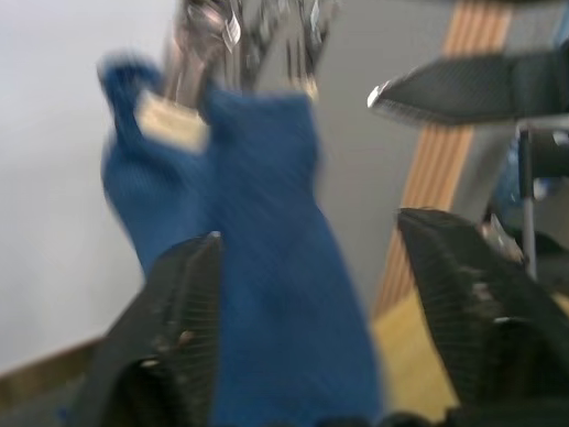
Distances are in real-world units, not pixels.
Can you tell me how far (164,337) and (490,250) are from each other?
0.195 feet

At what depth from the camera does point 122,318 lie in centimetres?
7.6

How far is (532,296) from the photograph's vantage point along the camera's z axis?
0.227 ft

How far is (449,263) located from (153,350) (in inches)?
2.01

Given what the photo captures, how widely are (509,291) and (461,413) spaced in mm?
24

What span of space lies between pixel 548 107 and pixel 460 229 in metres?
0.08

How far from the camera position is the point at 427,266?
87 millimetres

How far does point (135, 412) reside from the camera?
0.06 metres

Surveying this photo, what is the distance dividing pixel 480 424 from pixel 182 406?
4.3 centimetres

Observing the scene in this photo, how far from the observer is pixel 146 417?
6.6cm

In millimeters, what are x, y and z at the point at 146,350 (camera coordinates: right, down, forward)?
(-21, 21, 65)

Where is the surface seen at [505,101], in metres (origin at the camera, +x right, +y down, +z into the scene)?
(0.073, -0.037, 0.142)

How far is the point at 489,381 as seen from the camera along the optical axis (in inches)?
2.63

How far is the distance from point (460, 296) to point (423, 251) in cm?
1.9

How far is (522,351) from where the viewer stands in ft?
0.21

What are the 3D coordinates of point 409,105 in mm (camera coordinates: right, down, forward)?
(41, -35, 141)

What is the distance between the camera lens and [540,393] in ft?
0.21

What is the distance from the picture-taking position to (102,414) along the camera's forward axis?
5.9 cm
